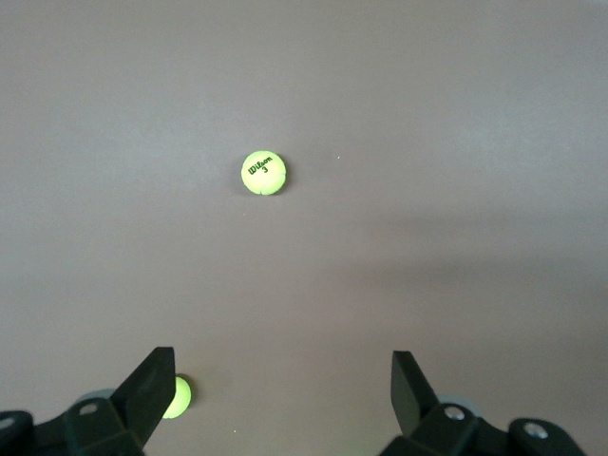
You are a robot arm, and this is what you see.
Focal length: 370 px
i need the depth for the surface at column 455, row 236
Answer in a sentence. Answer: From the lens, the surface at column 455, row 236 is about 24.5 inches away.
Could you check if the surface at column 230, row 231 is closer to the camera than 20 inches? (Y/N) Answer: N
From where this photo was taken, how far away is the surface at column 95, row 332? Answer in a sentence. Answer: The estimated depth of the surface at column 95, row 332 from the camera is 25.8 inches.
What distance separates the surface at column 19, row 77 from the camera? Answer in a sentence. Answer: The z-distance from the camera to the surface at column 19, row 77 is 23.4 inches.
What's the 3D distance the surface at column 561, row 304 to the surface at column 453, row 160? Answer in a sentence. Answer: In the real scene, the surface at column 561, row 304 and the surface at column 453, row 160 are separated by 12.6 inches, point to point.
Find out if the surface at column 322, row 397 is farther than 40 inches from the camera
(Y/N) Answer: N
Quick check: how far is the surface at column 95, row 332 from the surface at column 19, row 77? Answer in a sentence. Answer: The real-world distance between the surface at column 95, row 332 and the surface at column 19, row 77 is approximately 17.5 inches.
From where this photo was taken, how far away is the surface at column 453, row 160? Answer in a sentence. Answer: The estimated depth of the surface at column 453, row 160 from the camera is 23.8 inches.
